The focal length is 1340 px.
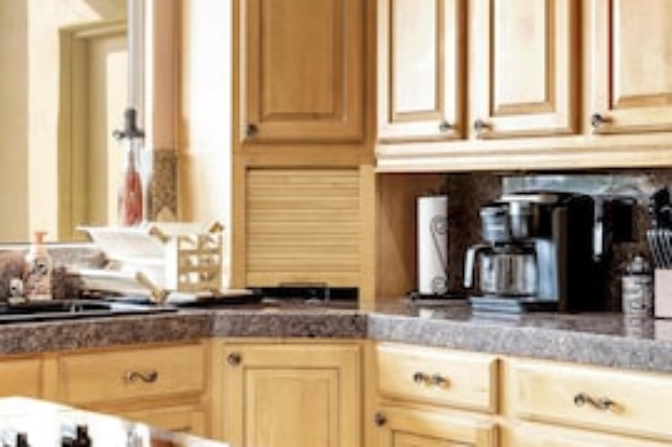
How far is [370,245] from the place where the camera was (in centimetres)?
416

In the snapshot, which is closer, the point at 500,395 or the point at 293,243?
the point at 500,395

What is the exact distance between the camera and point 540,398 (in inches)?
129

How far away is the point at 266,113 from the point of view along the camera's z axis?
4.11 metres

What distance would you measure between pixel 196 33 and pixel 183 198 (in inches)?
21.3

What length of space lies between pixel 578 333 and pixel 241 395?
1.00 m

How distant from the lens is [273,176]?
4162mm

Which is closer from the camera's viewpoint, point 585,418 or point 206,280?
point 585,418

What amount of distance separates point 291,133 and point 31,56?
35.4 inches

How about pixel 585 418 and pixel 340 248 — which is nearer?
pixel 585 418

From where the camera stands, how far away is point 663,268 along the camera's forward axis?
359 centimetres

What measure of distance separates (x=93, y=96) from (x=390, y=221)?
1.08 metres

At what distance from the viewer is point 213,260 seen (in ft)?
13.5

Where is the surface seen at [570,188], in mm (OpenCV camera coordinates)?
(694, -104, 4015)

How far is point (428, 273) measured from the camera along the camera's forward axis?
4.17 metres

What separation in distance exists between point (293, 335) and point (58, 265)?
92cm

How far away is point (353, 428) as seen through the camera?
368 centimetres

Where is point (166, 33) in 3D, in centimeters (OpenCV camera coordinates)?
(-57, -63, 442)

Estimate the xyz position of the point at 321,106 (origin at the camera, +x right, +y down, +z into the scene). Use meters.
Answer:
(-0.05, -0.36, 4.10)

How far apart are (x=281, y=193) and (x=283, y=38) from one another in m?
0.48

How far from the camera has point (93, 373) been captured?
135 inches
